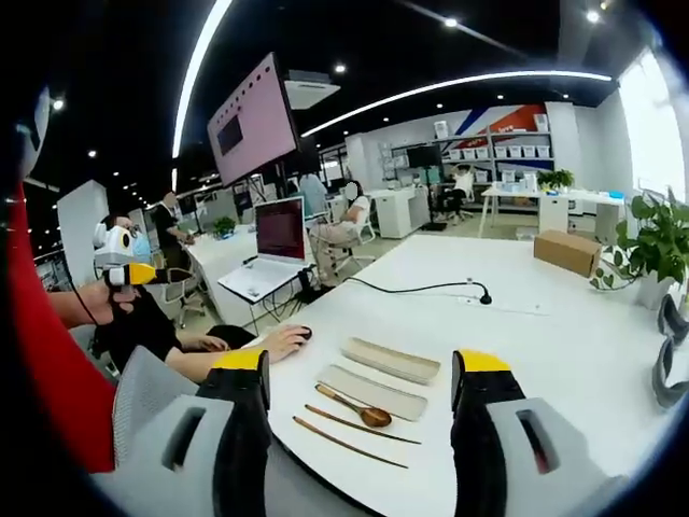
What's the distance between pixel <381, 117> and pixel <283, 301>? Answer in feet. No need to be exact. 20
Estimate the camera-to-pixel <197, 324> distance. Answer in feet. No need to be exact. 7
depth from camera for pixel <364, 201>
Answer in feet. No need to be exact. 9
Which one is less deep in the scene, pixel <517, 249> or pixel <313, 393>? pixel <313, 393>
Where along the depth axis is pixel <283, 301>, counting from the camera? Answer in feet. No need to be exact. 8
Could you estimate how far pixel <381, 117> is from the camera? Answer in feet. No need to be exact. 20
